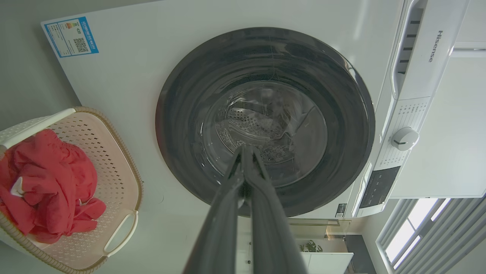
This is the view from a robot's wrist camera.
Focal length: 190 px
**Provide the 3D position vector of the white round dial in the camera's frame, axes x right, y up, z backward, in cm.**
(39.2, 2.1, -43.6)

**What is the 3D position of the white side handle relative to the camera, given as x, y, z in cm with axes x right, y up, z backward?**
(-27.6, -18.9, -47.2)

